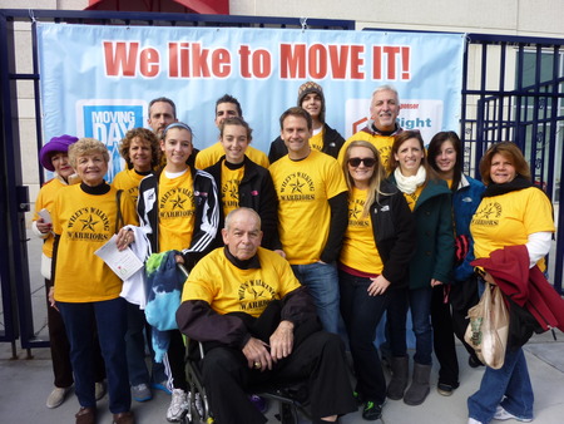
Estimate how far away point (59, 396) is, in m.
2.510
